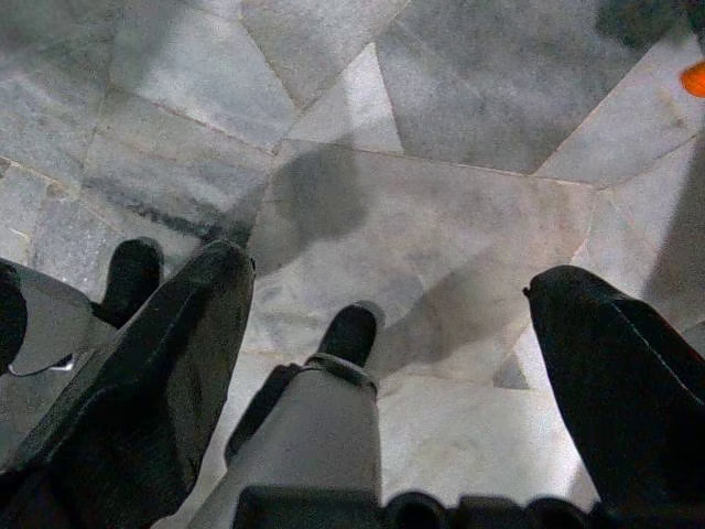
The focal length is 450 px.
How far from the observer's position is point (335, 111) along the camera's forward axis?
2.119ft

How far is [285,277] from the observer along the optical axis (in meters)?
0.65

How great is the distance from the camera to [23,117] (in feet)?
2.10

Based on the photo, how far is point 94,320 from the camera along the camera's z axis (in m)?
0.43

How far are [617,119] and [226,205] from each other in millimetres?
576

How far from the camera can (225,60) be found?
0.64 metres

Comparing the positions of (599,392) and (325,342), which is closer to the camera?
(599,392)

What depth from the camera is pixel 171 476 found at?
2.56 inches

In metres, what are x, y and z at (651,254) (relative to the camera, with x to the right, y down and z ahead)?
(0.435, -0.007, 0.652)

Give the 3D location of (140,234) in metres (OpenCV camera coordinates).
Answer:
(-0.303, -0.036, 0.644)

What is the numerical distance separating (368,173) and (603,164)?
13.33 inches

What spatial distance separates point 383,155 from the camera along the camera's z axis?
2.123ft

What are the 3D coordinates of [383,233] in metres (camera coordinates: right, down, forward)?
(0.046, -0.037, 0.651)

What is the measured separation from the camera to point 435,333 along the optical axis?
2.149 feet

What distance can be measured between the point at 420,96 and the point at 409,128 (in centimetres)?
4.8

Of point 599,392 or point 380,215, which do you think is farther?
point 380,215

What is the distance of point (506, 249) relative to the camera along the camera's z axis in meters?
0.65

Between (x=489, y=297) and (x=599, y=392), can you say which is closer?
(x=599, y=392)

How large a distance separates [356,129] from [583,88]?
33.1cm

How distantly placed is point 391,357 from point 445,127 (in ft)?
1.12

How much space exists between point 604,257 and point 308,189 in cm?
44.0
